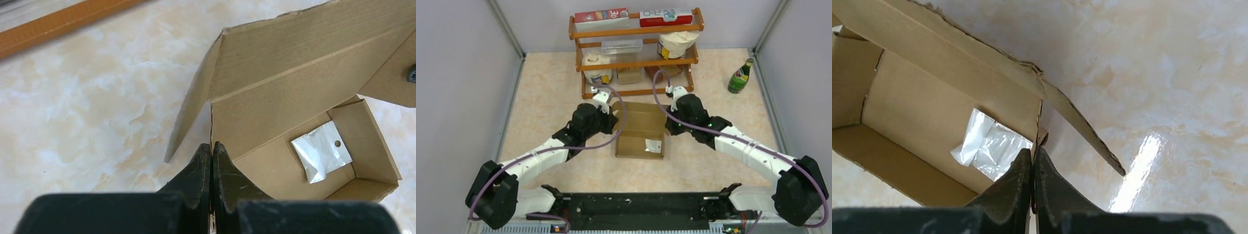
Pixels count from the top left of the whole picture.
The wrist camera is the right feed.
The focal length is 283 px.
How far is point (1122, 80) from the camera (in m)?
0.247
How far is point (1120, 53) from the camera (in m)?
0.246
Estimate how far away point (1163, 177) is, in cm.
24.5
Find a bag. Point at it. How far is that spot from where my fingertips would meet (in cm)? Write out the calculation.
Where the fingertips would meet: pixel (1034, 154), depth ≈ 14.9 cm
Bag: pixel (991, 149), depth ≈ 25.5 cm
Ahead = object depth - fingertip depth = 25.5 - 14.9 = 10.6 cm
Right of the fingertips ≈ -4.1 cm
Down from the fingertips ≈ 1.1 cm
Total distance = √(ahead² + right² + down²) = √(10.6² + (-4.1)² + 1.1²) = 11.4 cm
